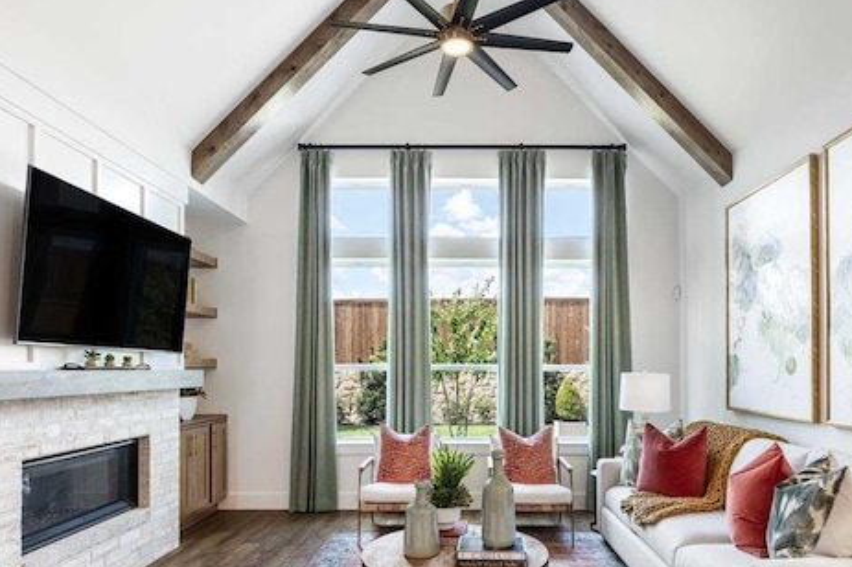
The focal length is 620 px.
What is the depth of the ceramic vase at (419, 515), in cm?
296.7
